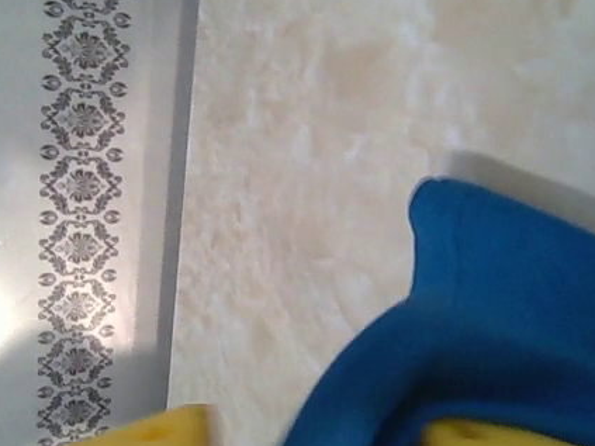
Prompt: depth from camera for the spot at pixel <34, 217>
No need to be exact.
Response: 50 centimetres

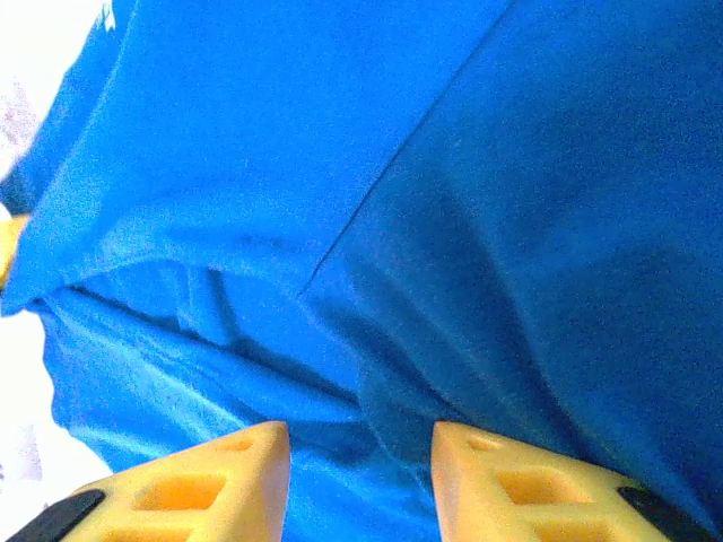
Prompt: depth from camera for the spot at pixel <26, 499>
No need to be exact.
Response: 59 centimetres

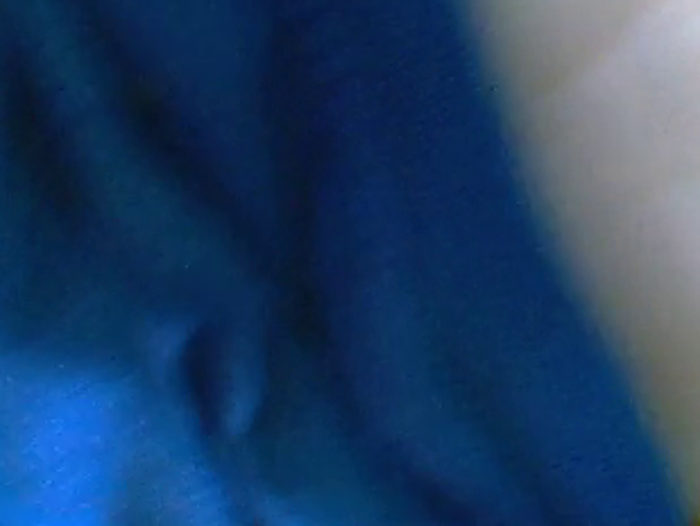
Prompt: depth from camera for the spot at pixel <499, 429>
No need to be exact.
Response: 10 centimetres

